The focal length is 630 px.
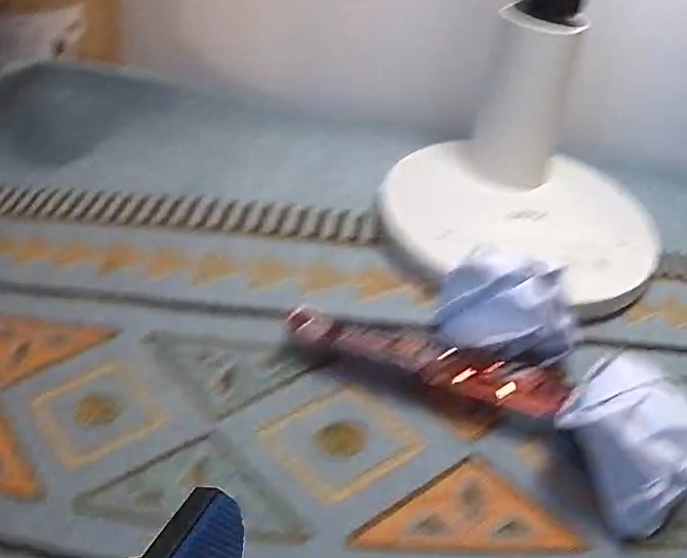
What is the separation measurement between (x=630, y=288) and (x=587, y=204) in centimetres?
7.6

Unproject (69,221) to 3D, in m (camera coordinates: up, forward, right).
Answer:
(0.034, 0.335, -0.158)

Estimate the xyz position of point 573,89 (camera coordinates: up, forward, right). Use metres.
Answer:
(0.133, 0.397, 0.152)

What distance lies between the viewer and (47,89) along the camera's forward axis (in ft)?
1.121

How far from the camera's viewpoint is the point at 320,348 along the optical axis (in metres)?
0.268

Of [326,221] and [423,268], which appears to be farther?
[326,221]

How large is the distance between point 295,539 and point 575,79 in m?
0.342

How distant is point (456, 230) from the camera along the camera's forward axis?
31.7cm

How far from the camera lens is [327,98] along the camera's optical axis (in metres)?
0.425

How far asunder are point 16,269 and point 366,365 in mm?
193

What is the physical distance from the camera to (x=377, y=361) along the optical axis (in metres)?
0.250

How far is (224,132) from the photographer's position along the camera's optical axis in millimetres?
405

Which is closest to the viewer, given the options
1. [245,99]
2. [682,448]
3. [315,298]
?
[682,448]

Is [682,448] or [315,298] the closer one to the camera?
[682,448]

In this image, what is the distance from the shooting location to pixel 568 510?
211 mm

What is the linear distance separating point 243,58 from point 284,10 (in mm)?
45

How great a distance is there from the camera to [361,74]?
0.412m

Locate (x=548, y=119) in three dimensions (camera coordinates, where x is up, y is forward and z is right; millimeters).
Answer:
(90, 327, 110)

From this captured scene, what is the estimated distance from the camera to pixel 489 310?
0.244 meters

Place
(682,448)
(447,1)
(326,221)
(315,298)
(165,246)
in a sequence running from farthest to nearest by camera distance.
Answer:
(447,1) > (326,221) > (165,246) > (315,298) > (682,448)

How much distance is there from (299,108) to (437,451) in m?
0.279

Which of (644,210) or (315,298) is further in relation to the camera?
(644,210)
